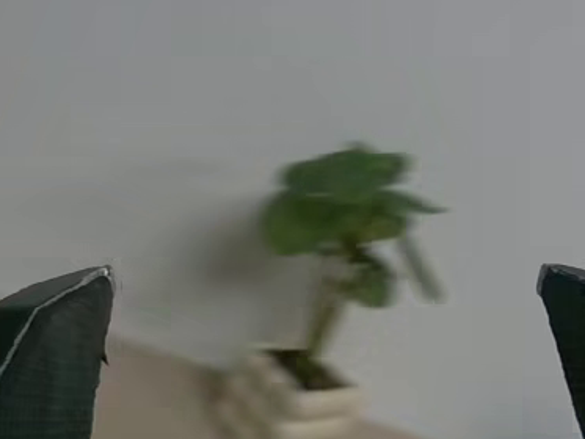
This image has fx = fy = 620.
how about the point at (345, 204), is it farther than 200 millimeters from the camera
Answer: Yes.
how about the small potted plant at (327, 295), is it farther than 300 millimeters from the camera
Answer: Yes.
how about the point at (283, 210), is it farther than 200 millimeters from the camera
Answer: Yes.
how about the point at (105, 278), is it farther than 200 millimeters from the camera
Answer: No.
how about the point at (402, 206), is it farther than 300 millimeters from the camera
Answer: Yes.
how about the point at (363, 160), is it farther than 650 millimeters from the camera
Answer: No.
